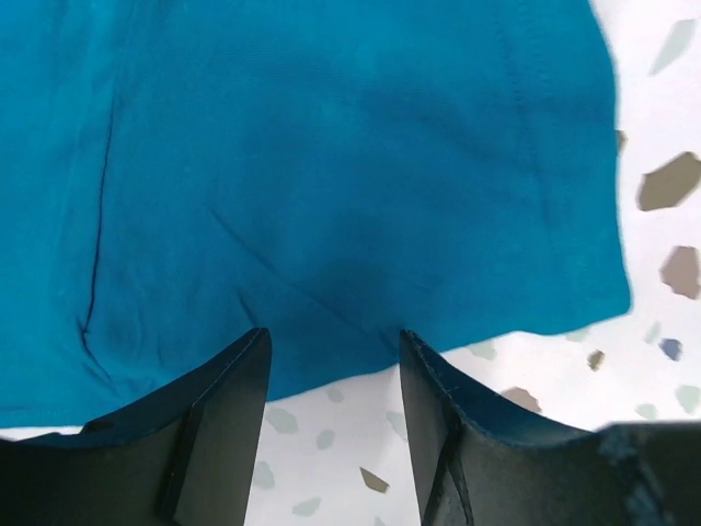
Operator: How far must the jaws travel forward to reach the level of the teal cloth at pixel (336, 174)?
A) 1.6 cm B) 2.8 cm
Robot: B
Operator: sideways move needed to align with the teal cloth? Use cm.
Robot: Right 0.2 cm.
